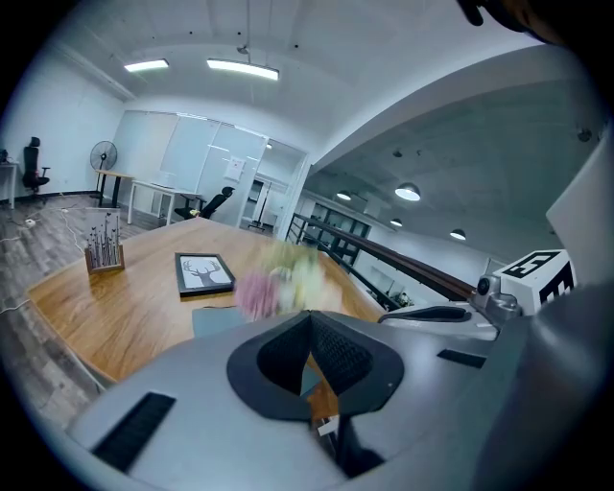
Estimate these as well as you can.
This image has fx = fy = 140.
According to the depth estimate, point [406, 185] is 2.32 m from the camera.
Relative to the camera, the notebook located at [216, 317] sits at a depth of 0.24 m.
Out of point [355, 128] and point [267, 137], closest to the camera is point [355, 128].
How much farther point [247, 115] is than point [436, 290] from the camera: 2.01 m.
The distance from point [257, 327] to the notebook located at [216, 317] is 0.24 m.
